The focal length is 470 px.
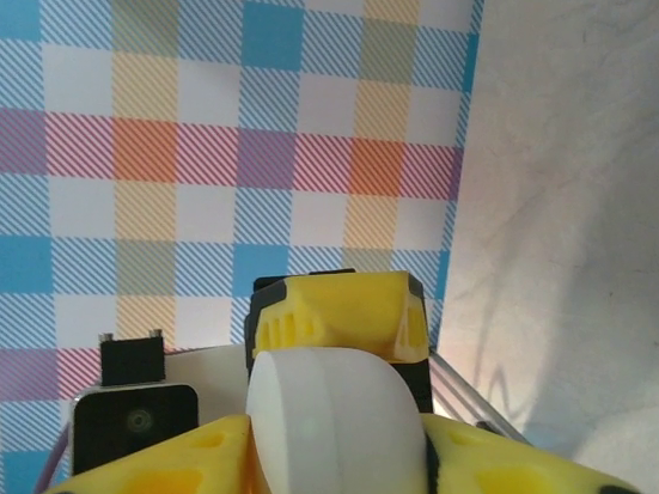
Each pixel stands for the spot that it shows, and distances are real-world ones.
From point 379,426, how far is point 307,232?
2.228ft

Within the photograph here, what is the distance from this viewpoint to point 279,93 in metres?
0.701

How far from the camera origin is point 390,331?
116 millimetres

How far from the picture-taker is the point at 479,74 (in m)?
0.685

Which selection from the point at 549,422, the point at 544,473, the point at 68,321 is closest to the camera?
the point at 544,473

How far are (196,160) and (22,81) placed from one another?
0.245m

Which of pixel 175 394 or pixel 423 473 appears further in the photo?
pixel 175 394

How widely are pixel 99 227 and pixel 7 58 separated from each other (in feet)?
0.809

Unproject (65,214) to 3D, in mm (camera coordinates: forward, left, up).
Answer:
(670, 379, 46)

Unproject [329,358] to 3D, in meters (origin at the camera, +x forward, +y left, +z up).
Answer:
(0.086, 0.000, -0.020)

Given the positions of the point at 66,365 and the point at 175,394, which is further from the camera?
the point at 66,365

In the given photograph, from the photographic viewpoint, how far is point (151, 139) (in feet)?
2.214

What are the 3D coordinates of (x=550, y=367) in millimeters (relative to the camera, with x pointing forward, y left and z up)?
(509, -242, -132)

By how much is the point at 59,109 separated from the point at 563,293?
0.679 m

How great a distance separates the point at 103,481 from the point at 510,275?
1.919ft

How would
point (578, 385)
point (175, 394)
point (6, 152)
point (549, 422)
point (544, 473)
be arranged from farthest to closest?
point (6, 152), point (549, 422), point (578, 385), point (175, 394), point (544, 473)

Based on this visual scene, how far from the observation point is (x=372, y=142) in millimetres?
746

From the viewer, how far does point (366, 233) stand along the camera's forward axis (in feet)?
2.537

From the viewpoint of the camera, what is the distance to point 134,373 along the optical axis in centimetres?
16.8

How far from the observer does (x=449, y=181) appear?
0.788m

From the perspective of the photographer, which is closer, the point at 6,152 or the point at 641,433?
the point at 641,433

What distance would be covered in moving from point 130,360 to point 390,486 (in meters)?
0.128

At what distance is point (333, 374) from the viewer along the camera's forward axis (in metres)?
0.081
